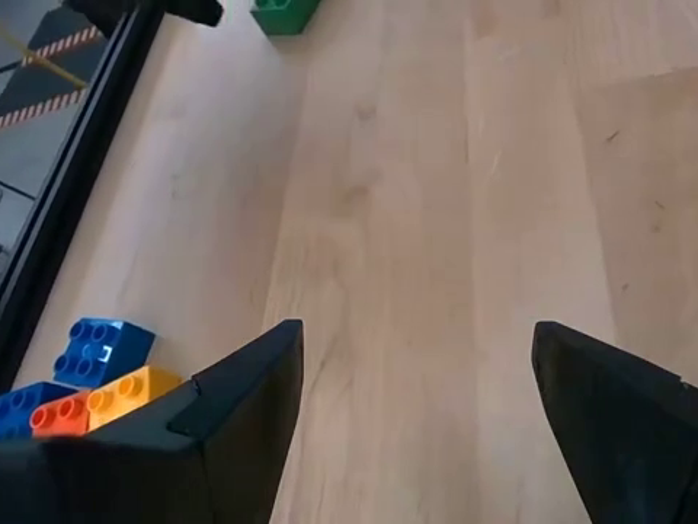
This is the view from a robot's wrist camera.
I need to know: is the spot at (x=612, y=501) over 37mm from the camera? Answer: Yes.
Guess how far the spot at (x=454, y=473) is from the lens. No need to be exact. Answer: 151mm.
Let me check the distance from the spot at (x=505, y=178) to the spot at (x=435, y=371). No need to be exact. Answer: 85mm.
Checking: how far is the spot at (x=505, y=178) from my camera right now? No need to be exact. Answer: 192mm.
